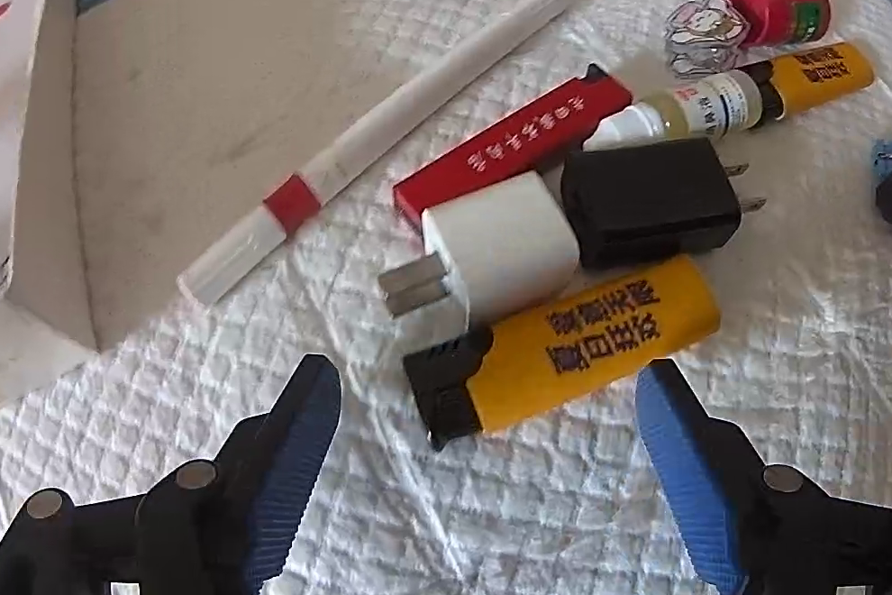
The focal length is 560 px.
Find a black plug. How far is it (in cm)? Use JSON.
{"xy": [650, 204], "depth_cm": 13.1}
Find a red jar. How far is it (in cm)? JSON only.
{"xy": [777, 11], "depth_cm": 17.3}
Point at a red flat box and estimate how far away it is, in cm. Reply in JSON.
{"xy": [516, 146], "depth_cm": 14.9}
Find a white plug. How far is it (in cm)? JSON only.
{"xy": [493, 259], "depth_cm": 11.7}
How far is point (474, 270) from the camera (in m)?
0.116
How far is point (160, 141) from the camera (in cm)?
15.9
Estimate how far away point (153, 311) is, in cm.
13.3
